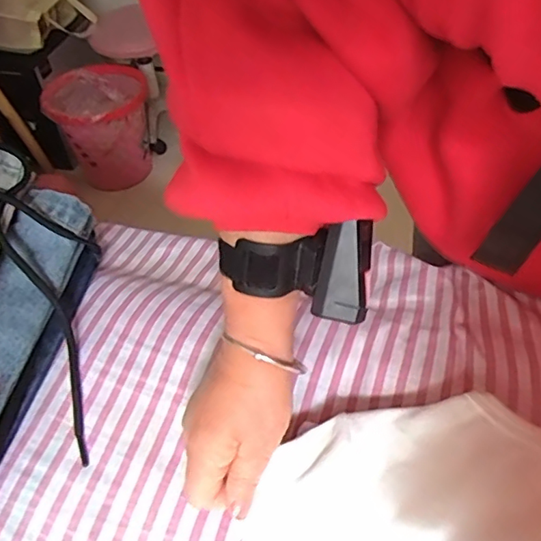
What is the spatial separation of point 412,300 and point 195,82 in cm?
28.9

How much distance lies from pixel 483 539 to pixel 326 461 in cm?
10.3

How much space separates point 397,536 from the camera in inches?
13.28

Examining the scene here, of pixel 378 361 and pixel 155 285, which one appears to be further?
pixel 155 285

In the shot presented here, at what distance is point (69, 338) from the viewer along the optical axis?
1.495 feet

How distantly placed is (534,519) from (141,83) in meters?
1.46

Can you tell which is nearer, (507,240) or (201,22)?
(201,22)

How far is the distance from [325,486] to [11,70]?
62.43 inches

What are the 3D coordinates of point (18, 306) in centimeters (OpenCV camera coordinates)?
(-19.3, 2.6, 42.1)

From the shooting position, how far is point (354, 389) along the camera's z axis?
41.8cm

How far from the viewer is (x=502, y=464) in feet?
1.18

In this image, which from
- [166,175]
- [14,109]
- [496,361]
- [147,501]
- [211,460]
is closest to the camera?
[211,460]

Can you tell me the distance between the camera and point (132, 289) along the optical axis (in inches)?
19.29

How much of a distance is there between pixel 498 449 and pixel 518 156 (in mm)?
195

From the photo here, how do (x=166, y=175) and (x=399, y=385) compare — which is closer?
(x=399, y=385)

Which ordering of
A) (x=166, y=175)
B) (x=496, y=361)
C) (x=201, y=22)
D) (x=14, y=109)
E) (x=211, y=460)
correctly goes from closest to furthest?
(x=201, y=22) → (x=211, y=460) → (x=496, y=361) → (x=14, y=109) → (x=166, y=175)

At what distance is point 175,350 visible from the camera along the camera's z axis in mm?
440

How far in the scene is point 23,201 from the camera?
0.45 m

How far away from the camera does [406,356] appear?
42.9 centimetres

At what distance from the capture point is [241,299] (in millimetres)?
340

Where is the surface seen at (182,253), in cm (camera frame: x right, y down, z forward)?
(-8.9, -1.9, 54.4)

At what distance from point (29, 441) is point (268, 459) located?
0.18 m

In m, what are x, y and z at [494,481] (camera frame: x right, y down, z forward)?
(0.143, 0.133, 0.355)
